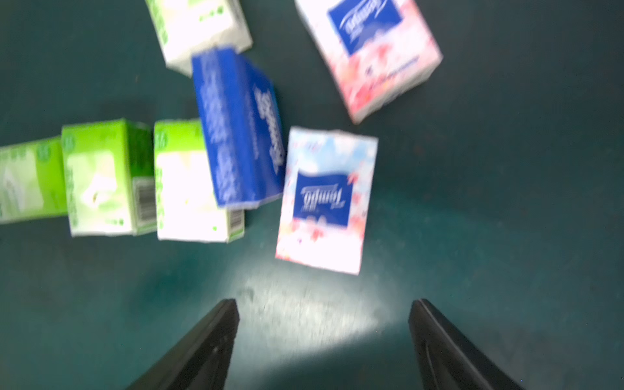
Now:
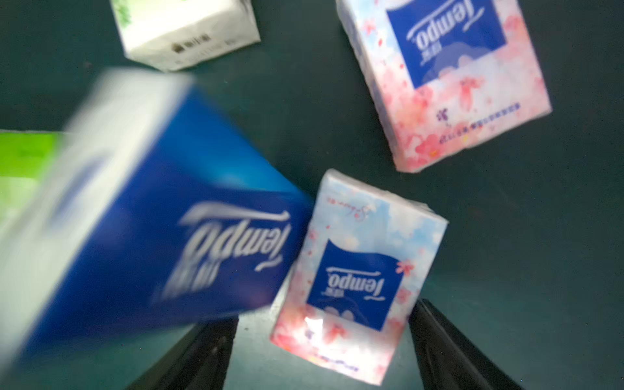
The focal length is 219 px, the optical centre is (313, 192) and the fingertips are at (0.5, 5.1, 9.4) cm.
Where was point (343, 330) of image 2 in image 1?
[321, 232]
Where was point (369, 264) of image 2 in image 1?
[329, 180]
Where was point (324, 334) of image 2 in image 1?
[309, 238]
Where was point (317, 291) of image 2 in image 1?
[298, 208]
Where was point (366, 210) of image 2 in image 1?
[319, 143]
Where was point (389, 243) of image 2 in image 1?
[338, 162]
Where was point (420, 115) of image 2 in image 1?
[355, 74]
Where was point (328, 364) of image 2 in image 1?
[316, 263]
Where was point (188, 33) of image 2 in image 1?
[205, 44]
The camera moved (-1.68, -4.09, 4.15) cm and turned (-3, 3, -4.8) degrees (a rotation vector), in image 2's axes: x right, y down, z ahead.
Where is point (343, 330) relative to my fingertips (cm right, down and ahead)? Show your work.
Same point in image 1: (321, 232)
Lens distortion: small
Without the rotation = (321, 232) rotated by (3, -3, 4.8) degrees = (307, 220)
Disparity in y = 220 - 330 = -110 px
Pixels from centre = 220 - 192 = 28 px
Depth = (focal length · move down - pixels from centre · move ahead) / disparity = (219 · (-4.09) - 28 · 4.15) / (-110) = (-895.71 - 116.2) / (-110) = -1011.91 / (-110) = 9.2 cm
Right of the camera ≈ 1.2 cm
Down from the camera ≈ 5.4 cm
Offset = (right, down, depth) - fingertips = (1.2, 5.4, 9.2) - (0.5, 5.1, 9.4) = (0.7, 0.3, -0.2) cm
If I closed now, would that point be between the fingertips? yes
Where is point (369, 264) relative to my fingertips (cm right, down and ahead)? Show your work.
Same point in image 1: (329, 180)
Lens distortion: small
Without the rotation = (329, 180) rotated by (3, -3, 4.8) degrees = (319, 169)
Disparity in y = 169 - 264 = -95 px
Pixels from centre = 169 - 192 = -23 px
Depth = (focal length · move down - pixels from centre · move ahead) / disparity = (219 · (-4.09) - (-23) · 4.15) / (-95) = (-895.71 - (-95.45)) / (-95) = -800.26 / (-95) = 8.4 cm
Right of the camera ≈ 2.1 cm
Down from the camera ≈ 2.6 cm
Offset = (right, down, depth) - fingertips = (2.1, 2.6, 8.4) - (0.5, 5.1, 9.4) = (1.6, -2.5, -1.0) cm
If I closed now, would that point be between the fingertips? no
